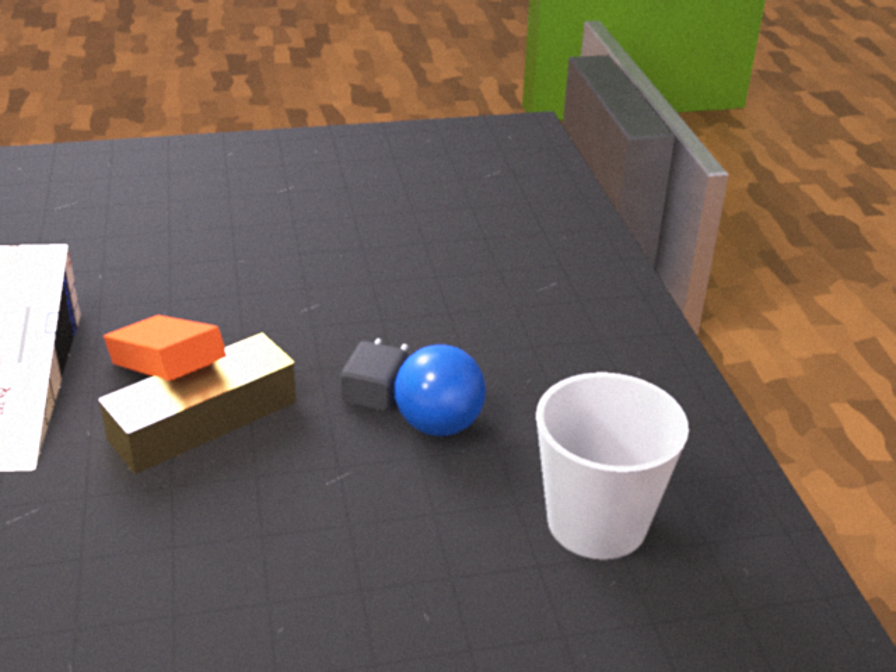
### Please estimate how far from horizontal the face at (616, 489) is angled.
81 degrees

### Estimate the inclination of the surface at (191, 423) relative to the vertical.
0 degrees

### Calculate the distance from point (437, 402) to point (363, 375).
2.6 inches

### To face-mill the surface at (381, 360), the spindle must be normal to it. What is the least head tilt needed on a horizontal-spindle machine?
90 degrees

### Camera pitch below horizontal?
36 degrees

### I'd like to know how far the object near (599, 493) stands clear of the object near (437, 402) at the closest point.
2.5 inches

